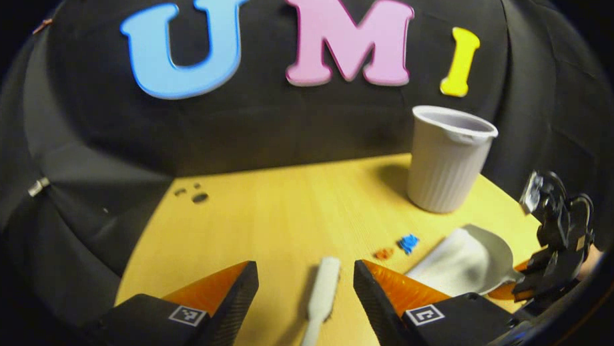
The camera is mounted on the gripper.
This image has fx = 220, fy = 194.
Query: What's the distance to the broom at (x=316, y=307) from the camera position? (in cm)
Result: 26.2
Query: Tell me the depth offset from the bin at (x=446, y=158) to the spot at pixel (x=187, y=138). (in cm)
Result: 9.4
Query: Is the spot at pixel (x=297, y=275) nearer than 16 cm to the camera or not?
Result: No.
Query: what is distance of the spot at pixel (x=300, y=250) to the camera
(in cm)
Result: 42.6
